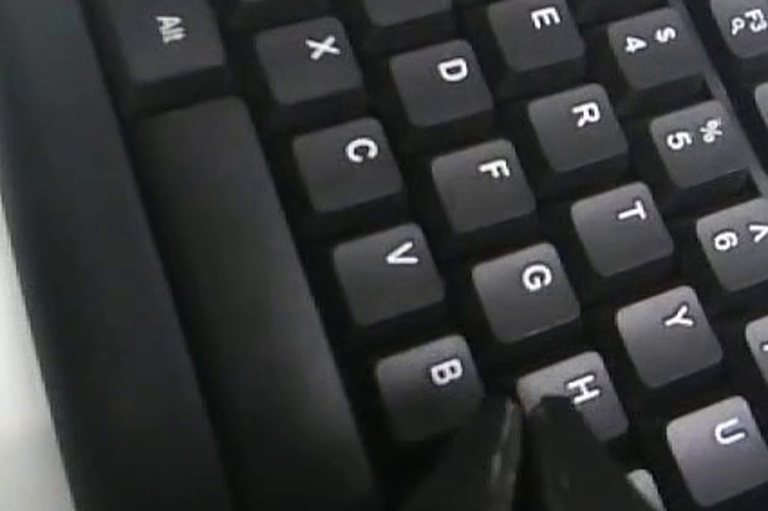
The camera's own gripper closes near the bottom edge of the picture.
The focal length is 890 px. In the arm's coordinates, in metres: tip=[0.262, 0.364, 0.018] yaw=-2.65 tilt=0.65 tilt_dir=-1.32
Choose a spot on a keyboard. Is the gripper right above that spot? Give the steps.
Keyboard: at (458, 170)
Spot straight below the gripper: (506, 509)
Offset right in the image ≈ -0.008 m
Offset up in the image ≈ 0.052 m
Image right, in the arm's axes = (cos(yaw), sin(yaw)) = (cos(-2.65), sin(-2.65)) = (-0.882, -0.472)
Image up, in the arm's axes = (-sin(yaw), cos(yaw)) = (0.472, -0.882)
Move = offset right × image right + offset up × image up = -0.008 × (-0.882, -0.472) + 0.052 × (0.472, -0.882) = (0.032, -0.042) m
Target = tip + move = (0.262, 0.364) + (0.032, -0.042) = (0.294, 0.322) m
Distance to move = √(0.032² + (-0.042)²) = 0.053 m
Lined up (within 0.02 m)? 0.053 ≥ 0.02, so no
